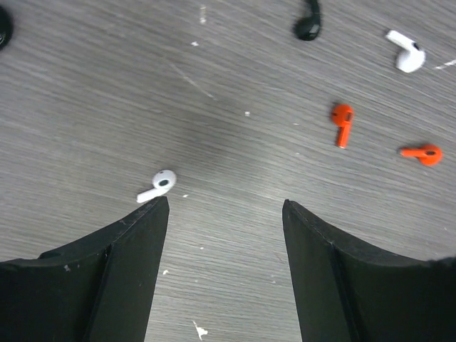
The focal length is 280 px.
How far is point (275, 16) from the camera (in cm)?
17.8
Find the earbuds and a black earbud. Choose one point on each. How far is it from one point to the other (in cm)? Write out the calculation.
Earbuds: pixel (343, 122), depth: about 19.3 cm
Black earbud: pixel (309, 25), depth: about 17.4 cm
Gap across the image: about 6.5 cm
Depth gap = 19.3 - 17.4 = 1.9 cm
Total distance = sqrt(gap across the image^2 + depth gap^2) = sqrt(6.5^2 + 1.9^2) = 6.8 cm
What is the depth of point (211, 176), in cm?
20.1
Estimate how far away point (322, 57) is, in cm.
19.0
